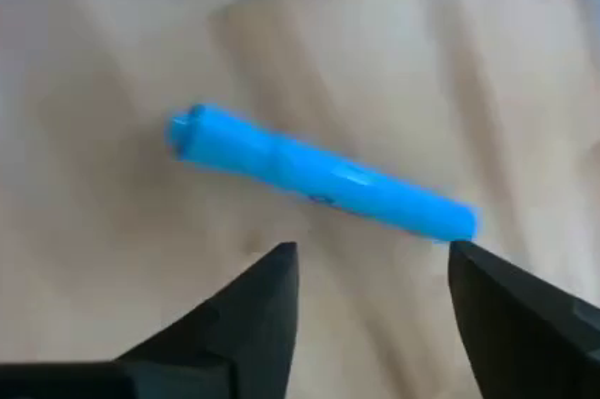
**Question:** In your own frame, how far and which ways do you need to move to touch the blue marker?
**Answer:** left: 0.017 metres / up: 0.003 metres / forward: 0.043 metres

